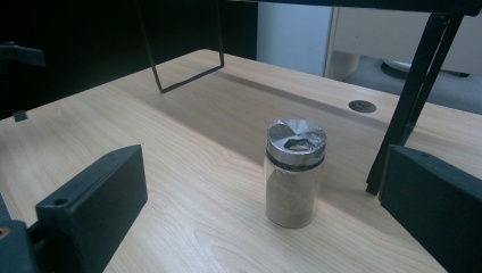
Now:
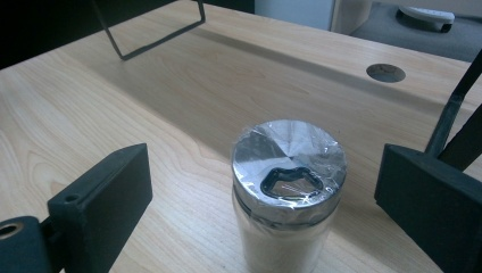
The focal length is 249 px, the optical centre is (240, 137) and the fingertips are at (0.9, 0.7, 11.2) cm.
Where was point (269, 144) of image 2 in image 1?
[286, 129]
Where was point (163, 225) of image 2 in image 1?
[208, 198]
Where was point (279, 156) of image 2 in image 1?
[292, 134]
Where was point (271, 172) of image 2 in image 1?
[288, 140]
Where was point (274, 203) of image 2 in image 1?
[291, 152]
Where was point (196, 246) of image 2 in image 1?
[232, 209]
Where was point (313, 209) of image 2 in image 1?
[310, 156]
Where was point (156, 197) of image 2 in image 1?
[200, 182]
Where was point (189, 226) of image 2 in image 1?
[226, 199]
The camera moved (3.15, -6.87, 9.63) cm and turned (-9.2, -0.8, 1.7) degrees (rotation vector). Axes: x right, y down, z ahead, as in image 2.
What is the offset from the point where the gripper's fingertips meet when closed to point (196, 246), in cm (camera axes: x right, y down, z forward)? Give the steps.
Same point in image 1: (232, 209)
Lens distortion: small
Without the rotation = (232, 209) rotated by (9.2, 0.8, -1.7) degrees = (237, 167)
Shift in y = 167 - 246 = -79 px
Pixels from centre = 167 - 137 = 30 px
Depth = (focal length × move down - pixels from centre × move ahead) / shift = (249 × (-6.87) - 30 × 9.63) / (-79) = (-1710.63 - 288.9) / (-79) = -1999.53 / (-79) = 25.3 cm
Right of the camera ≈ -4.6 cm
Down from the camera ≈ 11.2 cm
Offset = (right, down, depth) - fingertips = (-4.6, 11.2, 25.3) - (0.9, 0.7, 11.2) = (-5.5, 10.5, 14.1) cm
Between the fingers? no
